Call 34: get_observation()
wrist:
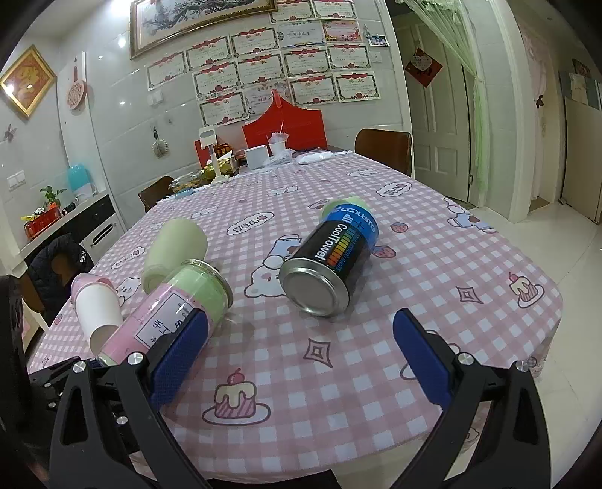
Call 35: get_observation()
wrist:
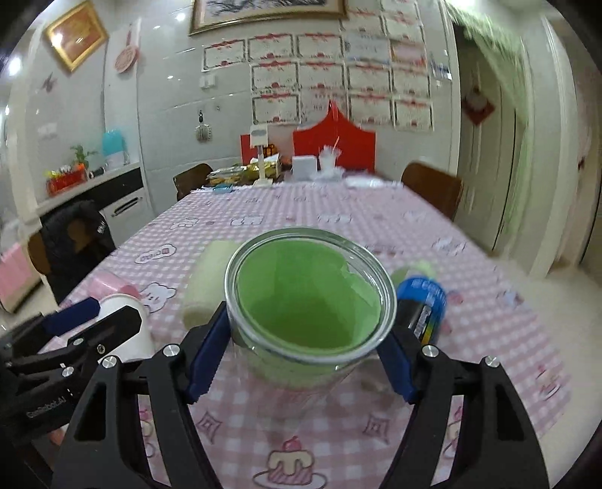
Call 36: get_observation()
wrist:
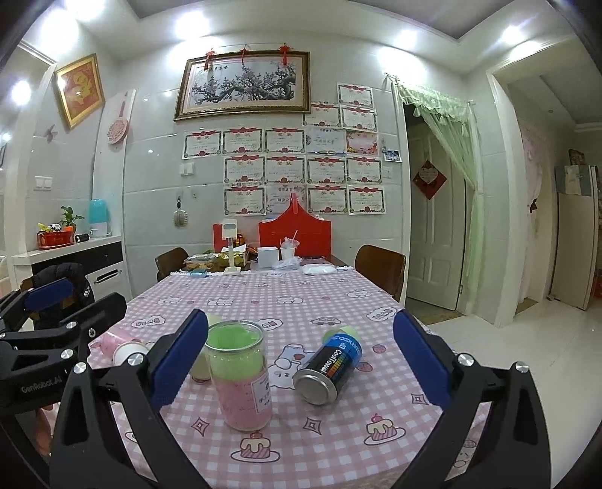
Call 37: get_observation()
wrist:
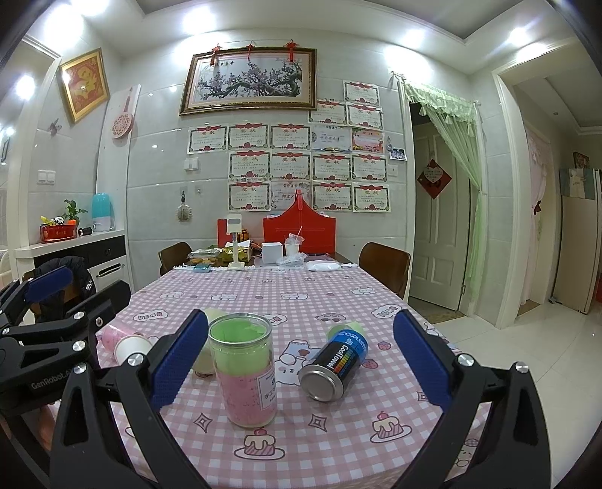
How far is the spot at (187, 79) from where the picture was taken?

Roughly 125.1 cm.

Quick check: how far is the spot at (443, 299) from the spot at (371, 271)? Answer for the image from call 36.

Roughly 160.3 cm.

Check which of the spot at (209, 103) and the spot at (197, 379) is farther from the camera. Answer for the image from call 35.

The spot at (209, 103).

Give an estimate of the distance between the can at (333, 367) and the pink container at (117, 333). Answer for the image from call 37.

Roughly 36.5 cm.

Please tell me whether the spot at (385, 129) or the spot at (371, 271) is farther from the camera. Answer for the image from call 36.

The spot at (385, 129).

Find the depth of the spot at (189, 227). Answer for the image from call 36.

Roughly 143.5 cm.

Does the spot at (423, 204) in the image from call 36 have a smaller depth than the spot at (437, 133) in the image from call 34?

No.

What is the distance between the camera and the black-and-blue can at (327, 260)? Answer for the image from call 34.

Roughly 17.6 cm.

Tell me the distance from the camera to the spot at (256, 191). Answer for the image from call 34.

Roughly 61.0 cm.

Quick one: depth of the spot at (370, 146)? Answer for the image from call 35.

Roughly 104.9 cm.

